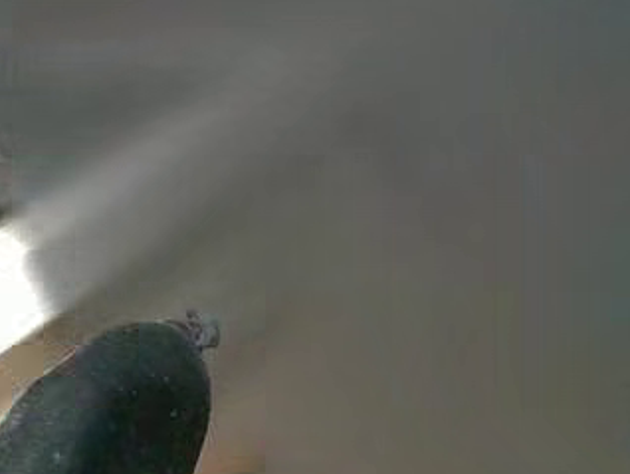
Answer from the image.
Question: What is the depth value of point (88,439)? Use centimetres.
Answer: It's roughly 7.0 centimetres from the lens.

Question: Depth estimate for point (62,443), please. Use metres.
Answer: 0.069 metres from the camera.

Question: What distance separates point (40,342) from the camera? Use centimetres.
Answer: Close to 38.3 centimetres.

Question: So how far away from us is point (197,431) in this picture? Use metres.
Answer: It's 0.096 metres away.

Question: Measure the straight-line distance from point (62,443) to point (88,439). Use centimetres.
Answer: That's roughly 0.2 centimetres.

